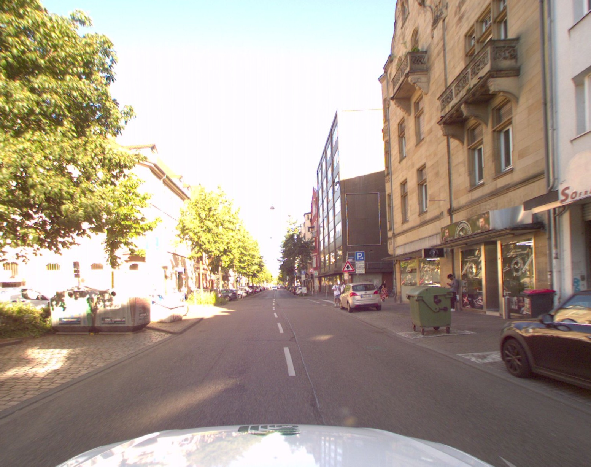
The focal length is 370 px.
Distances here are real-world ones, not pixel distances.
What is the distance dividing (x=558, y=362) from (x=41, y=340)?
12.4 m

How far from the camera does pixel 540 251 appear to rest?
1224 cm

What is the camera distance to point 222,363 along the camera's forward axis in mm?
6993

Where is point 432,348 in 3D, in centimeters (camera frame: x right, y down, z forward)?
(319, 270, 877)

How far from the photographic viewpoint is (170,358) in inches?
300

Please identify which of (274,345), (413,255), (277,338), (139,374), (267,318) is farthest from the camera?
(413,255)

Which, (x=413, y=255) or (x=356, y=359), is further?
(x=413, y=255)

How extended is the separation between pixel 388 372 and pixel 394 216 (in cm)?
2078

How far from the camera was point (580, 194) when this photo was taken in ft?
30.5

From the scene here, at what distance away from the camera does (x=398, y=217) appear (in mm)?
25552

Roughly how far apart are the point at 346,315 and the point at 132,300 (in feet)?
34.4

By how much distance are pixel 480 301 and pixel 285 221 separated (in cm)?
4422

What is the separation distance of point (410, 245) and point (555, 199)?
12749 millimetres

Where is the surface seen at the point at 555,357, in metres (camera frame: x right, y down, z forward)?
(3.50, 1.69, 5.17)

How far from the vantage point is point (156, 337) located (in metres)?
10.7

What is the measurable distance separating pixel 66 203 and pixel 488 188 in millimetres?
14409

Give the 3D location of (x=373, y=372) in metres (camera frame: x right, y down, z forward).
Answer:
(1.33, 2.40, 6.33)

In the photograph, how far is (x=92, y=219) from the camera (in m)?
9.10

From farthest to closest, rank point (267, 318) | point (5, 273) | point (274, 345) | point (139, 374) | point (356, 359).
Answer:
point (5, 273) > point (267, 318) > point (274, 345) > point (356, 359) > point (139, 374)

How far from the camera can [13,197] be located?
7729 mm

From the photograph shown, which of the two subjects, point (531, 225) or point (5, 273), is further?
point (5, 273)

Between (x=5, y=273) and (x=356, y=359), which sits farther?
(x=5, y=273)

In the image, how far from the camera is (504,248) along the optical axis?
14.2 metres
